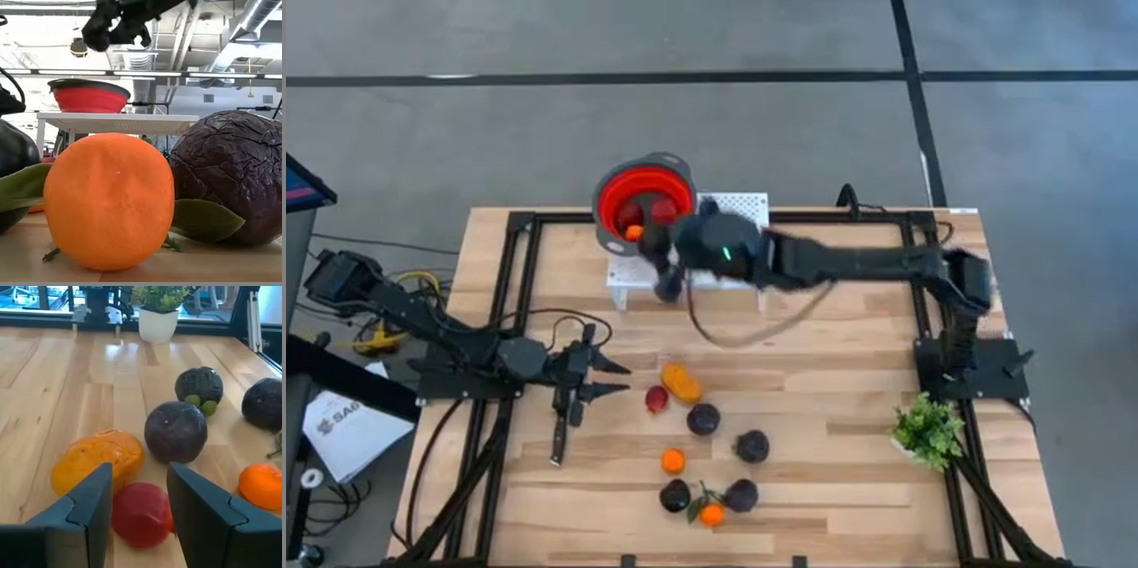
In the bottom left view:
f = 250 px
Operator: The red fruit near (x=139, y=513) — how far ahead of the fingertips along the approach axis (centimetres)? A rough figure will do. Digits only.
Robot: 5
